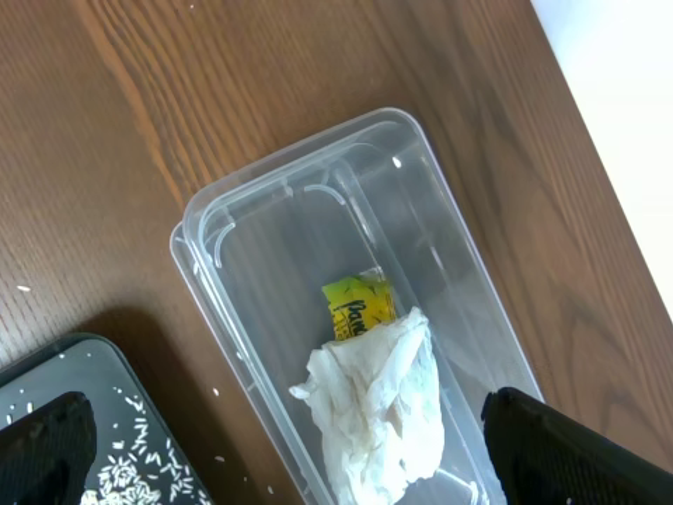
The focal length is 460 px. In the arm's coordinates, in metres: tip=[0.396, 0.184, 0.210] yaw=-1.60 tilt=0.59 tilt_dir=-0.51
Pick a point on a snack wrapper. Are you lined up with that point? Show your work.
Snack wrapper: at (358, 305)
Where the gripper would land: (185, 322)
Offset right in the image ≈ 0.114 m
Offset up in the image ≈ 0.012 m
Image right, in the arm's axes = (cos(yaw), sin(yaw)) = (cos(-1.60), sin(-1.60)) = (-0.029, -1.000)
Image up, in the arm's axes = (-sin(yaw), cos(yaw)) = (1.000, -0.029)
Move = offset right × image right + offset up × image up = 0.114 × (-0.029, -1.000) + 0.012 × (1.000, -0.029) = (0.009, -0.114) m
Goal = tip + move = (0.396, 0.184) + (0.009, -0.114) = (0.405, 0.070) m
Length of the move = √(0.009² + (-0.114)²) = 0.114 m
Lined up (within 0.02 m)? 0.114 ≥ 0.02, so no
